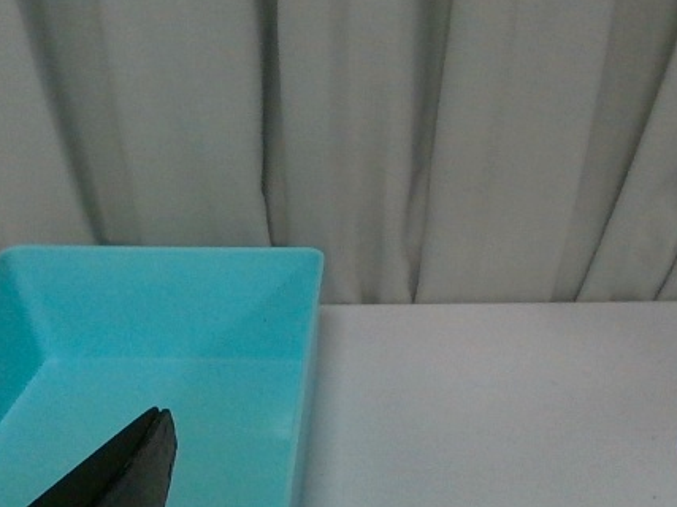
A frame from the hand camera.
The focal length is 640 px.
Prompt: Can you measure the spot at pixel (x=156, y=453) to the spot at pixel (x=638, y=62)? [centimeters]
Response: approx. 49.0 cm

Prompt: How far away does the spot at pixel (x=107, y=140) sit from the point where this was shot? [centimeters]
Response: approx. 50.9 cm

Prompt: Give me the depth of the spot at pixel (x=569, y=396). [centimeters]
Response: approx. 47.9 cm

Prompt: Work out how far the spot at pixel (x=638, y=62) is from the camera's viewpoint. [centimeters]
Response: approx. 47.4 cm

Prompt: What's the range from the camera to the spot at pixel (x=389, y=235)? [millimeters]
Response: approx. 550 mm

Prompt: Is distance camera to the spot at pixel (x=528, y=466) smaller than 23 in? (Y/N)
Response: Y

